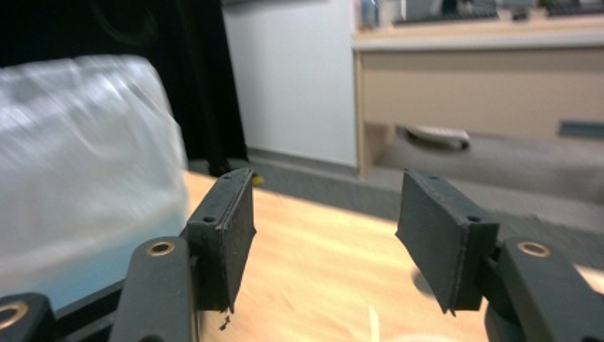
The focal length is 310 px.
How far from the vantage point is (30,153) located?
0.470ft

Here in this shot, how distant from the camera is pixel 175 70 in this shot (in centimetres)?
150.4

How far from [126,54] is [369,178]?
1.296 meters

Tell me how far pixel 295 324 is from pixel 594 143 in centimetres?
133.6

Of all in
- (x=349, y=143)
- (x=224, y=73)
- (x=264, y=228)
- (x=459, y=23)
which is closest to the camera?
(x=264, y=228)

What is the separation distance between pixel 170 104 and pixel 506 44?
4.783 feet

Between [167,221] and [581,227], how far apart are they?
1.543 meters

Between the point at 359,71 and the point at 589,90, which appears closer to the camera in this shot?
the point at 589,90

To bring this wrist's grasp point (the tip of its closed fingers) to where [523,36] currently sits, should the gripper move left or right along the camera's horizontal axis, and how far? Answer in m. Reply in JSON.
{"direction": "right", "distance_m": 0.754}

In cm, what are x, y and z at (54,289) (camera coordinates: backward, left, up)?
(-15.4, 12.3, -5.9)

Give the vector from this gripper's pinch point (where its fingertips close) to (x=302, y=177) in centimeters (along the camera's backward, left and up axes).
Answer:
(-164.7, -0.4, -2.3)

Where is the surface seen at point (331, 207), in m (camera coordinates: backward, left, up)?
(-1.485, -0.147, -0.170)

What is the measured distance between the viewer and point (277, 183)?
173.9 centimetres

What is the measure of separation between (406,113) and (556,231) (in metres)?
0.743

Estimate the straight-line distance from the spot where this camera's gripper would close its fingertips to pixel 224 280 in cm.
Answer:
5.2

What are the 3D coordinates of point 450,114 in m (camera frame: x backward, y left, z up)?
(-1.320, -0.644, 0.245)

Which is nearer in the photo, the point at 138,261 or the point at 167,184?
the point at 138,261

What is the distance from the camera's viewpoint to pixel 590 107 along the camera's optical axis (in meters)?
1.063

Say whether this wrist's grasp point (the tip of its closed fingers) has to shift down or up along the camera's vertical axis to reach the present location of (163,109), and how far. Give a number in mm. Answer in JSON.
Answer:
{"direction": "up", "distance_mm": 52}

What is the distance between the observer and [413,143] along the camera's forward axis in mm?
1961

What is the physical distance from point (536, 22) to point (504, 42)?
13.4cm

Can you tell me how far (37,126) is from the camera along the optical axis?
14.7 cm

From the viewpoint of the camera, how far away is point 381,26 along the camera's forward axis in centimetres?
144.3

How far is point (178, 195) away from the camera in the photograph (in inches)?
8.02

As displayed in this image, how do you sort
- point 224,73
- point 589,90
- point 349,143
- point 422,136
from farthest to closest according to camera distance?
point 422,136 > point 349,143 > point 224,73 > point 589,90

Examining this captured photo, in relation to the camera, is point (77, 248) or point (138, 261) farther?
point (77, 248)

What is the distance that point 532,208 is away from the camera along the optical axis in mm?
1306
